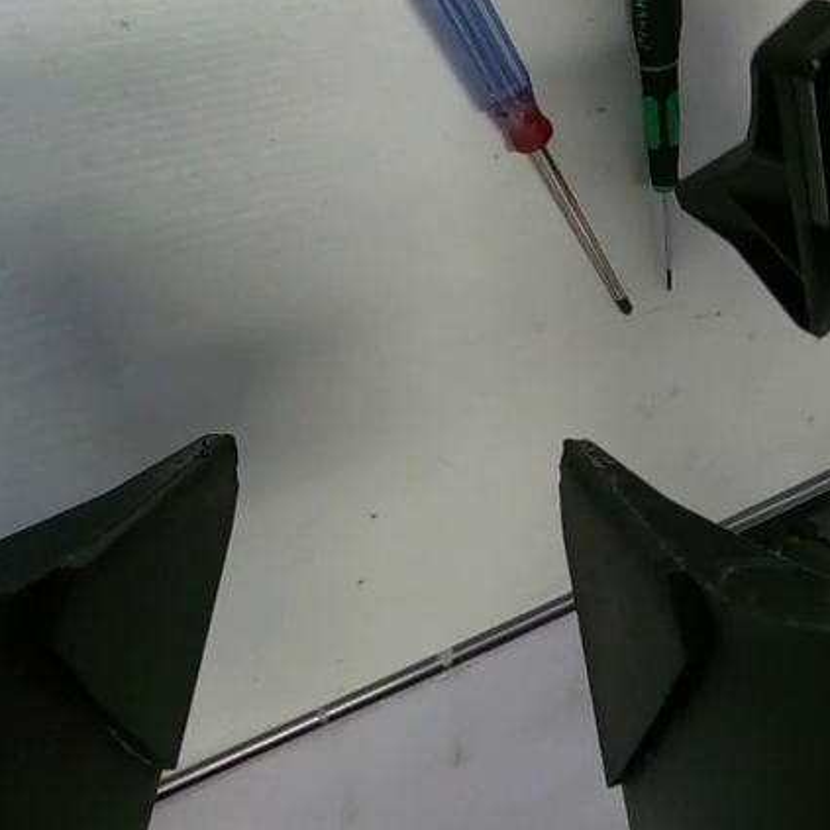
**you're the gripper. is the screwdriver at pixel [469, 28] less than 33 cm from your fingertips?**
Yes.

